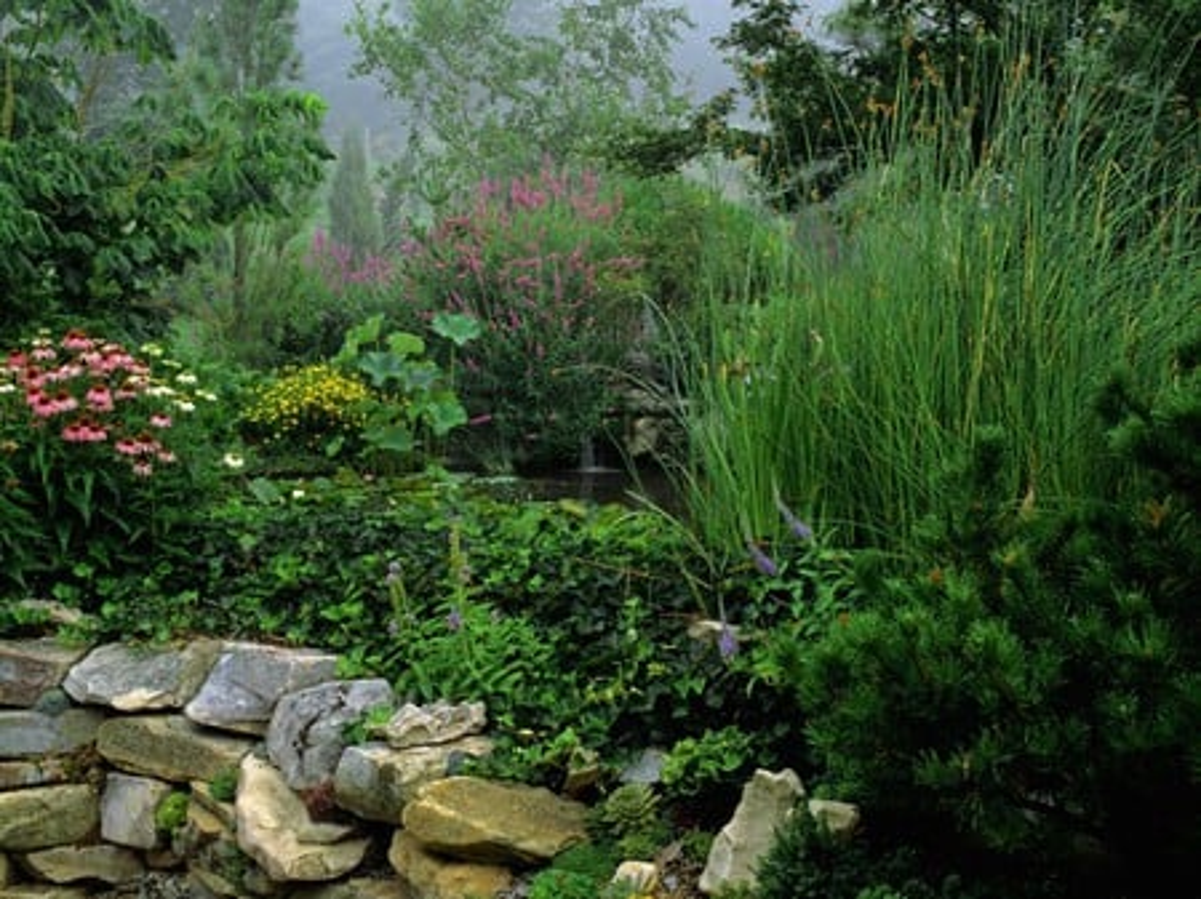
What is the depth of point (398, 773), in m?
3.645
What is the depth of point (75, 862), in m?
4.469
